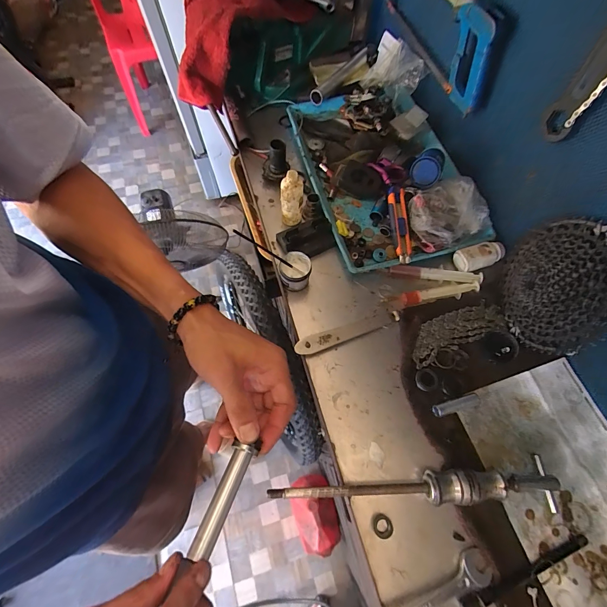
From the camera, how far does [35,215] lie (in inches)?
12.88

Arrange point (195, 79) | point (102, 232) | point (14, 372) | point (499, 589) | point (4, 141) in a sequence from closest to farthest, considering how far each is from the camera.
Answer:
point (14, 372)
point (4, 141)
point (102, 232)
point (499, 589)
point (195, 79)

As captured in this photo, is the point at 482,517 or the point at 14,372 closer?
the point at 14,372

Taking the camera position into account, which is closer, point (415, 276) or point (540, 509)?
point (540, 509)

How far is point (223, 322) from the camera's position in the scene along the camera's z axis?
0.30m

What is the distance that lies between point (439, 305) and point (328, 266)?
0.689 ft

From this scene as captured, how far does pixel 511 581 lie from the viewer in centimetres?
41.0

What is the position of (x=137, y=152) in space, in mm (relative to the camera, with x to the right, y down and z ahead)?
(-970, -885, 1879)

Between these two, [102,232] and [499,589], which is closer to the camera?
[102,232]

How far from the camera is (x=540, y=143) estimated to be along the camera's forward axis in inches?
18.75

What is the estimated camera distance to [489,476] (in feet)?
1.42

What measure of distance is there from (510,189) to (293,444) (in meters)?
0.89

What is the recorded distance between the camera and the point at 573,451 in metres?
0.47

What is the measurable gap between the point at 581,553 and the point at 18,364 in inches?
26.38

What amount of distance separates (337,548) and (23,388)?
1220 mm

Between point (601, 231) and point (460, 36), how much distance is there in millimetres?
416

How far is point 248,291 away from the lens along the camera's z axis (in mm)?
785

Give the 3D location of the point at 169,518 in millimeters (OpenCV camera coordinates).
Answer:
(-202, 326, 486)

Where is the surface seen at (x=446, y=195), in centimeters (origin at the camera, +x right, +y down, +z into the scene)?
(26.5, -20.1, 59.4)

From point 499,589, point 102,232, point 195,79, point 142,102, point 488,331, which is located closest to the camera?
point 102,232

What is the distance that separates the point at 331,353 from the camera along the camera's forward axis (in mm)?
535

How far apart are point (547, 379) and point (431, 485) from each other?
264 millimetres

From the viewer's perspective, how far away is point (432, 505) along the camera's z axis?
45.0cm
